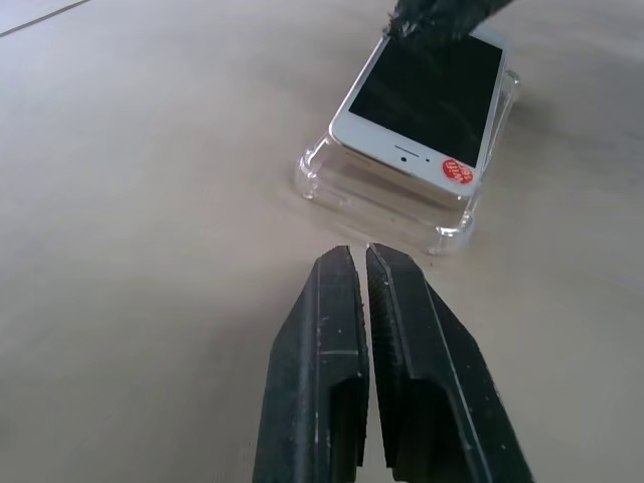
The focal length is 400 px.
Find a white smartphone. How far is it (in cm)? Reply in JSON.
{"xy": [415, 118], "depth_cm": 14.7}
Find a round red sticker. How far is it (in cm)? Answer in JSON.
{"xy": [459, 173], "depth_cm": 13.4}
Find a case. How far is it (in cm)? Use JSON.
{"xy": [374, 205], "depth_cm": 13.1}
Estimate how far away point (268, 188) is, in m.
0.13
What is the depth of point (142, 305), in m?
0.10
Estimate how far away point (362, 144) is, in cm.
13.6
